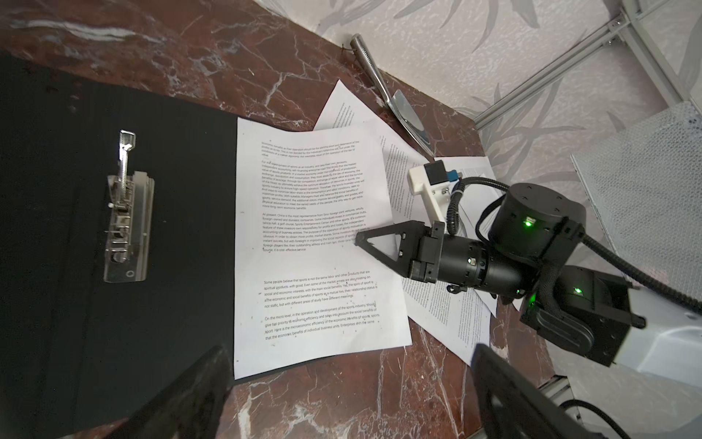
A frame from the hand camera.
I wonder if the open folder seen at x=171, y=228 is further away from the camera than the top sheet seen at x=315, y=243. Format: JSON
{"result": false}

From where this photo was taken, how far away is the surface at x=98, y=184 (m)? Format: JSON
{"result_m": 0.238}

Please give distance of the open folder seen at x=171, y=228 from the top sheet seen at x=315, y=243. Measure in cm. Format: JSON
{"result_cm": 16.7}

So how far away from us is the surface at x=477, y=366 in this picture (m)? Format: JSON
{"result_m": 0.090}

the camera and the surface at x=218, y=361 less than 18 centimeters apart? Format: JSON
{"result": true}

